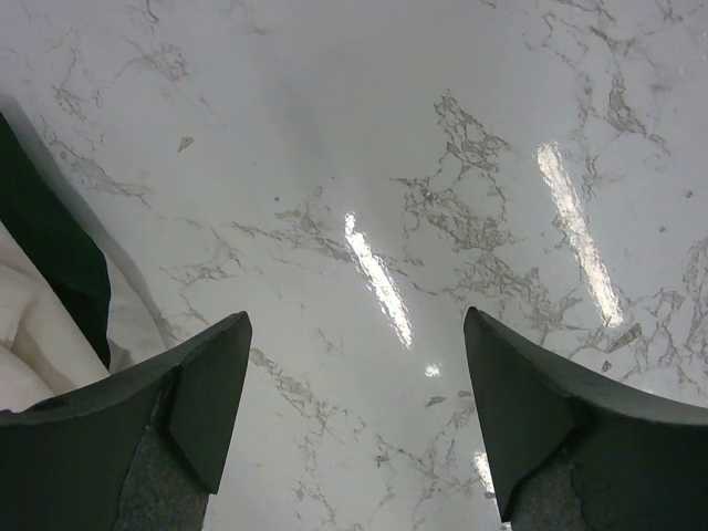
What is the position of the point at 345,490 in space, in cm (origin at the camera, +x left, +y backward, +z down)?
(1.1, -32.6, 16.9)

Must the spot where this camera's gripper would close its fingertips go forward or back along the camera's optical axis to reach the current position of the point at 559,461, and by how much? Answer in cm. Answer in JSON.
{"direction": "back", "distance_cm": 7.0}

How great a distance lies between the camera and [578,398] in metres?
0.076

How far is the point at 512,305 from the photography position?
270 mm

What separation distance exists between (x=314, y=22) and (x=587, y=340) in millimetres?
248

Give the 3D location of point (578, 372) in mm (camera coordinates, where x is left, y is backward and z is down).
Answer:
(-47, -93, 23)

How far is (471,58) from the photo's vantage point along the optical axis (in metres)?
0.229

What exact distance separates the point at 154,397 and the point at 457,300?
21.5 centimetres

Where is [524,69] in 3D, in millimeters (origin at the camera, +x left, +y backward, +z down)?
(-87, -228, -105)

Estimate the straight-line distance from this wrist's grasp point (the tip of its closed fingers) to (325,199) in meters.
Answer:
0.125

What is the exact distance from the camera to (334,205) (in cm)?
25.9

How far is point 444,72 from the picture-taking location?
23.2cm

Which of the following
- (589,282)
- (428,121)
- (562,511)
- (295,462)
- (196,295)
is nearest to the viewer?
(562,511)

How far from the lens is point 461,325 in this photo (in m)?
0.277

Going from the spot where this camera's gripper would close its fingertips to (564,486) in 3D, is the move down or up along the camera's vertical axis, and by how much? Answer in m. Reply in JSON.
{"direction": "down", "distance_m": 0.021}

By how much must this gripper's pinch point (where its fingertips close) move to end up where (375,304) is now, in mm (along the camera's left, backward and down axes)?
(-11, -127, 5)

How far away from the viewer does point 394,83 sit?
0.235 metres

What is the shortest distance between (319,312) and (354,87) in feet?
0.450

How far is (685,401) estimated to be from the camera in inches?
11.09

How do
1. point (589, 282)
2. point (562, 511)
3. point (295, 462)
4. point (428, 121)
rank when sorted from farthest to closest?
point (295, 462) → point (589, 282) → point (428, 121) → point (562, 511)

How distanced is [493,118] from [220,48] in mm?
155

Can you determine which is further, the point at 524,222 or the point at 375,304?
the point at 375,304

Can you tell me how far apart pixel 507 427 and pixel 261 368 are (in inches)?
8.63

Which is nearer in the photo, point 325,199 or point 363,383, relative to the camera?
point 325,199

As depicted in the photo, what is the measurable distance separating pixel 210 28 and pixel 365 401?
24.7 centimetres

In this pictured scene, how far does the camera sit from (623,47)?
22.1 centimetres

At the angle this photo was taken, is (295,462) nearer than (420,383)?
No
